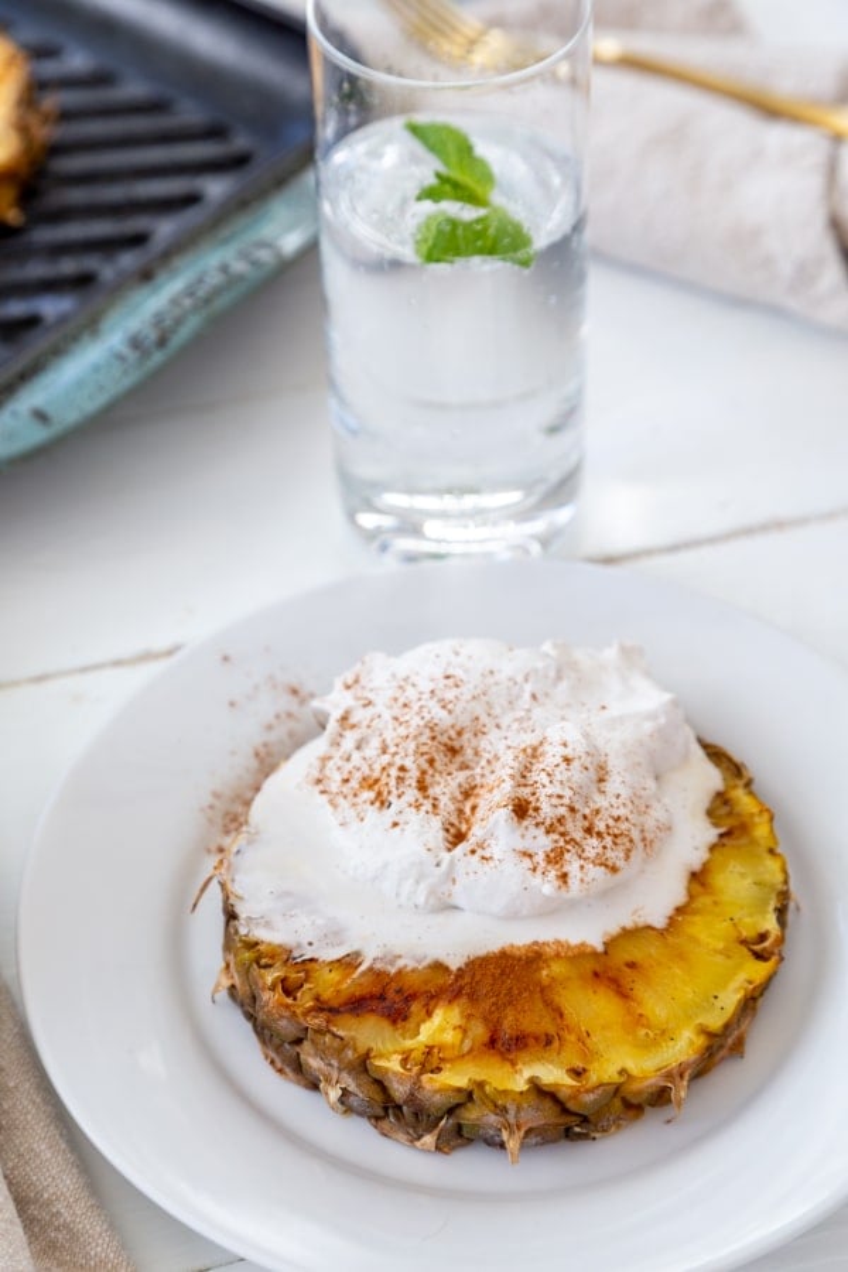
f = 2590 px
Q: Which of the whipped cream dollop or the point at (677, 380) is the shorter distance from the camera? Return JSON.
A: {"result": "whipped cream dollop"}
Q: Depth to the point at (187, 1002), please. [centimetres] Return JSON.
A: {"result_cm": 54.6}
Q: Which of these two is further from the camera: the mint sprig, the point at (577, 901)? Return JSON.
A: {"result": "mint sprig"}
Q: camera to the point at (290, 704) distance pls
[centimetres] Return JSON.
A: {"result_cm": 60.7}
